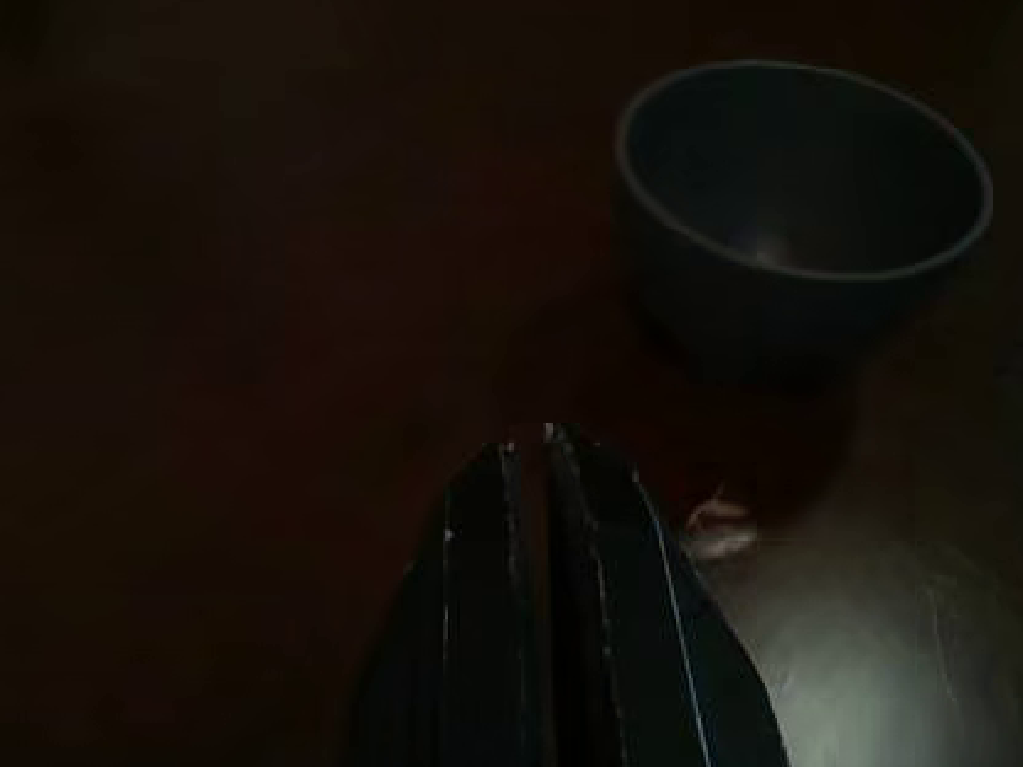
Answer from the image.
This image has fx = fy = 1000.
[request] the bowl @ (x=800, y=210), width
No need to be exact.
[reply] About 8 centimeters
